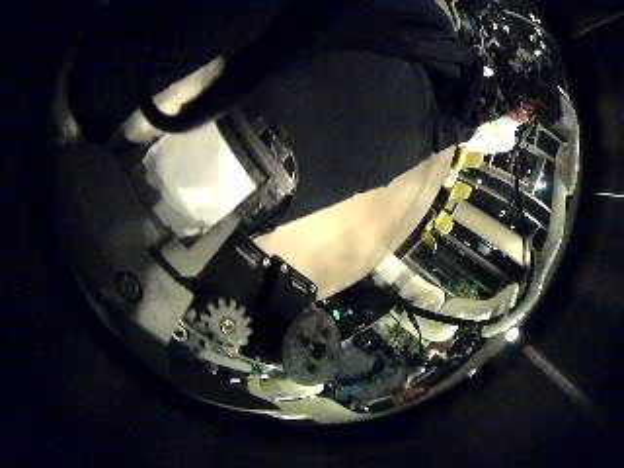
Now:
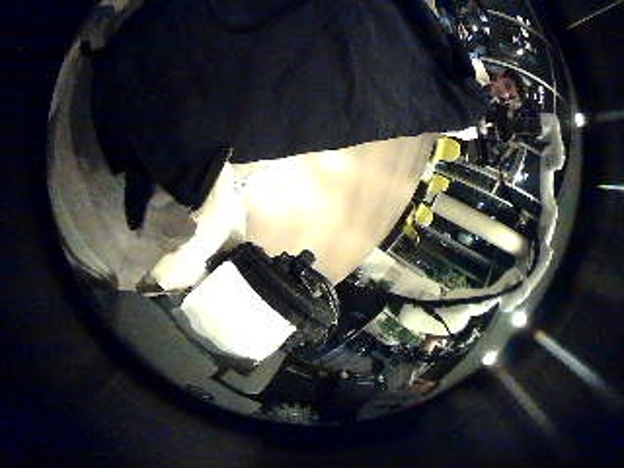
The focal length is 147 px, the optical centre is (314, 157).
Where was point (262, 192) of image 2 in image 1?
[318, 220]
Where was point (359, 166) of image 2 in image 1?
[380, 197]
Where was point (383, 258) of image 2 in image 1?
[396, 263]
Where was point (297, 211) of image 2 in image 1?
[336, 229]
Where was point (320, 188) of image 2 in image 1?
[352, 214]
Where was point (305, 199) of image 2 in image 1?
[342, 222]
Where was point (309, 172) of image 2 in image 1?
[346, 206]
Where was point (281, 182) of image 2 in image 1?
[330, 214]
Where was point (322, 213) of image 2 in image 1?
[351, 229]
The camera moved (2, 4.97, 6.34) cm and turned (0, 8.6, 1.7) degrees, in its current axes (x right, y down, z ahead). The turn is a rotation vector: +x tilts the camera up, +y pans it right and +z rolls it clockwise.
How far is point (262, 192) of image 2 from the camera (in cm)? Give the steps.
Same point in image 1: (318, 220)
Lens distortion: small
With the camera's turn undone = (318, 220) rotated by (0, -8.6, -1.7) degrees = (298, 221)
Parallax in x = 298 − 262 = 36 px
Pixels from centre = 298 − 314 = -16 px
Depth = (focal length × move right − pixels from centre × move ahead) ÷ parallax = (147 × 2 − (-16) × 6.34) ÷ 36 = (294 − (-101.44)) ÷ 36 = 395.44 ÷ 36 = 11.0 cm
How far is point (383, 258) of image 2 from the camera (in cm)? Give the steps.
Same point in image 1: (396, 263)
Lens distortion: too large to triangulate
Depth by eye ≈ 38.4 cm
